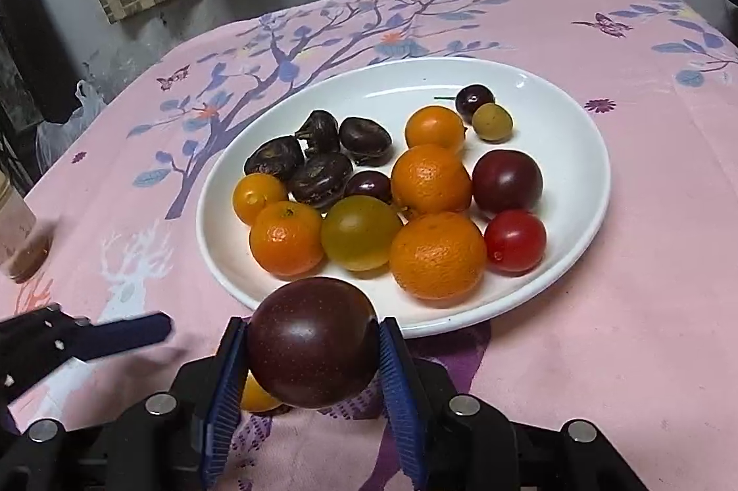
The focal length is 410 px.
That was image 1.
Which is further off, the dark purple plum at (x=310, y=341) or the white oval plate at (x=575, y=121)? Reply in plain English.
Checking the dark purple plum at (x=310, y=341) against the white oval plate at (x=575, y=121), the farther from the camera turns out to be the white oval plate.
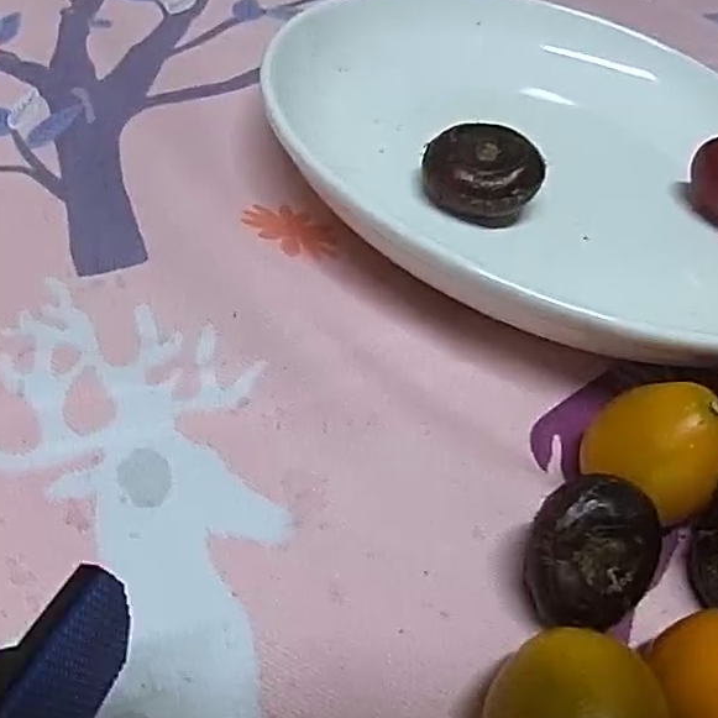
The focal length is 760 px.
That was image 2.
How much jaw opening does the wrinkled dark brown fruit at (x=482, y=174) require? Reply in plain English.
A grasp on the wrinkled dark brown fruit at (x=482, y=174) requires a jaw opening of about 42 mm.
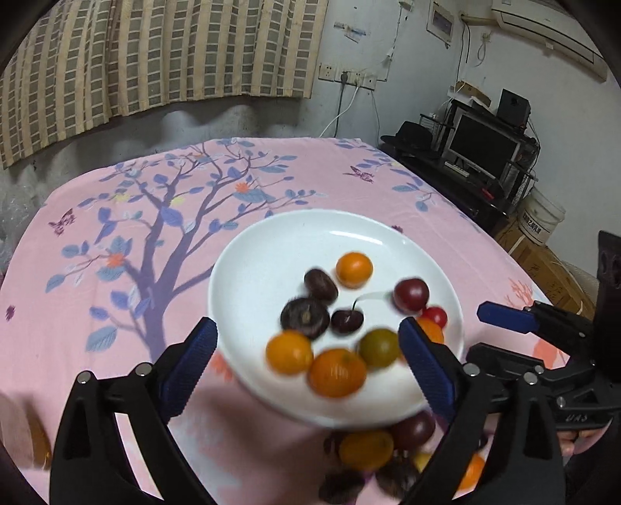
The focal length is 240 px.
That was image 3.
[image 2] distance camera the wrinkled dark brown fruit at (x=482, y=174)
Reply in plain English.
The estimated depth of the wrinkled dark brown fruit at (x=482, y=174) from the camera is 252 mm.
